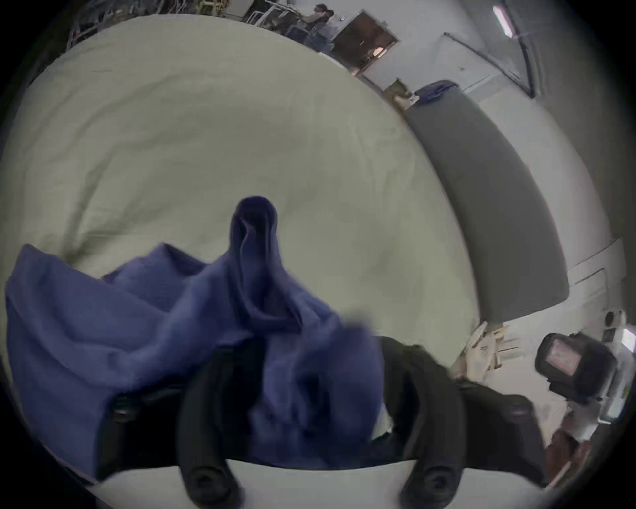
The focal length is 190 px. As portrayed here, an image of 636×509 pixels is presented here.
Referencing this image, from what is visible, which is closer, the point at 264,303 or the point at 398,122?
the point at 264,303

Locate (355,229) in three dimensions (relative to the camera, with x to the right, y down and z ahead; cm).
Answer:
(4.7, -3.2, 23.4)

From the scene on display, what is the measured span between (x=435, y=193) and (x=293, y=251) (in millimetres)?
725

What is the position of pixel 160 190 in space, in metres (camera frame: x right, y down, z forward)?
(-0.127, -0.052, 0.111)

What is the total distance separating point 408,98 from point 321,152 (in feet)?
17.436

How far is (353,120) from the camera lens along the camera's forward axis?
0.383 m

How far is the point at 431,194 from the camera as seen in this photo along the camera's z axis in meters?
0.574

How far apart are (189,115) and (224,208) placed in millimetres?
133

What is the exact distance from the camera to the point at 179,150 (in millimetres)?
126

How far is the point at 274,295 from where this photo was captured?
81 mm

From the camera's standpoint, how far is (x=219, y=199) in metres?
0.141

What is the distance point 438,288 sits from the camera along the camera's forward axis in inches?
14.10

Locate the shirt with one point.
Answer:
(102, 327)

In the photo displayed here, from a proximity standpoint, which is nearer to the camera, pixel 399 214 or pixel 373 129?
pixel 399 214

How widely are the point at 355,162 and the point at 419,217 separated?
0.220 metres

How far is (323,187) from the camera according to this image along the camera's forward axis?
0.731ft

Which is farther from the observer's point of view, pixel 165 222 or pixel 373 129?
pixel 373 129

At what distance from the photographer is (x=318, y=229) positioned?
19.6cm
